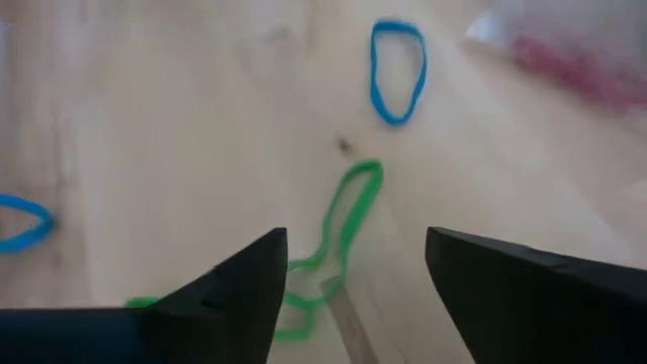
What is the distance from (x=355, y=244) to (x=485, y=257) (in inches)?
2.85

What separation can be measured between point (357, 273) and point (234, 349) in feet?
0.28

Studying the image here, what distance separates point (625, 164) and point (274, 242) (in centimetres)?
18.1

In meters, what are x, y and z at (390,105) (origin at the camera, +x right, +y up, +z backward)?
(0.036, 0.043, -0.180)

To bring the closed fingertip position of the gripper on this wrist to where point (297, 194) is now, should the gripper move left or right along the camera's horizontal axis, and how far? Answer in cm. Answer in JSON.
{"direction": "left", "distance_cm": 2.4}

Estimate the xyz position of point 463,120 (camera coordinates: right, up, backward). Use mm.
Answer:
(74, 34, -175)

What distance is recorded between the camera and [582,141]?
169 mm

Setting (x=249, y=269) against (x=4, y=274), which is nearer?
(x=249, y=269)

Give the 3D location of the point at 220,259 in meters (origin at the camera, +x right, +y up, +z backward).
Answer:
(-0.046, -0.033, -0.143)

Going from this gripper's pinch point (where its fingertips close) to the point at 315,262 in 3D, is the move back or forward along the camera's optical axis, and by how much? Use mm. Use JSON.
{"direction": "forward", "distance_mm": 33}

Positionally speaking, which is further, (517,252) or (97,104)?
(97,104)

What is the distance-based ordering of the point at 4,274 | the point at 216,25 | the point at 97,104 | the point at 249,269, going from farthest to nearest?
1. the point at 216,25
2. the point at 97,104
3. the point at 4,274
4. the point at 249,269

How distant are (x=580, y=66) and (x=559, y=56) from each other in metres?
0.01

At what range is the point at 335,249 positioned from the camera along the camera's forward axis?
14.5 cm

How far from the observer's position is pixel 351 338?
0.13m

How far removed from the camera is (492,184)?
15.8 cm

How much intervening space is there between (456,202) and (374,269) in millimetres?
51

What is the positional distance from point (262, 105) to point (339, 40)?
67 millimetres

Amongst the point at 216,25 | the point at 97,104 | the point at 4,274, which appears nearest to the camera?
the point at 4,274

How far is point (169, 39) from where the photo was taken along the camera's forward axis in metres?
0.21

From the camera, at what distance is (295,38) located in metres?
0.21

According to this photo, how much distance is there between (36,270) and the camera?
14.2 centimetres

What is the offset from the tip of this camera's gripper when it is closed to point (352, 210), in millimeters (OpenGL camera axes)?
(2, 6, -44)

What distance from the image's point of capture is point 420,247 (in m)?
0.14

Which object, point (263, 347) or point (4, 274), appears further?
point (4, 274)

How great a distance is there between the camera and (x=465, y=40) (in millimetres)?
203

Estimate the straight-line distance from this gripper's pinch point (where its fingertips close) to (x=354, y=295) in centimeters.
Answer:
3.9
